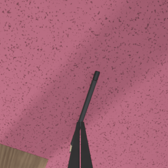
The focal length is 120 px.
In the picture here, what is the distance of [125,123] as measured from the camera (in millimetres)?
189

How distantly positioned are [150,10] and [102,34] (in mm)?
72

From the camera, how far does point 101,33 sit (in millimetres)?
176

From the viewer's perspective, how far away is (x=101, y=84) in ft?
0.596

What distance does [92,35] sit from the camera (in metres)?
0.175

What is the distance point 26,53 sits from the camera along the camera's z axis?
17.2cm

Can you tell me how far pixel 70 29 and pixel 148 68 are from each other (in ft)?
0.427

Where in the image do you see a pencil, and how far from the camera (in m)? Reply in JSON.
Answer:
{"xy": [87, 101], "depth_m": 0.175}

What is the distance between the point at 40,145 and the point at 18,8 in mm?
210

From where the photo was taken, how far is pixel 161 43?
182 mm

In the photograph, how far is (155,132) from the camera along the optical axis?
194 mm

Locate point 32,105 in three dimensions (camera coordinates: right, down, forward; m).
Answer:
(-0.082, 0.035, 0.178)

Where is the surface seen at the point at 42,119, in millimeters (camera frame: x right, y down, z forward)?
(-69, 60, 181)

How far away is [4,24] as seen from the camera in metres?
0.167
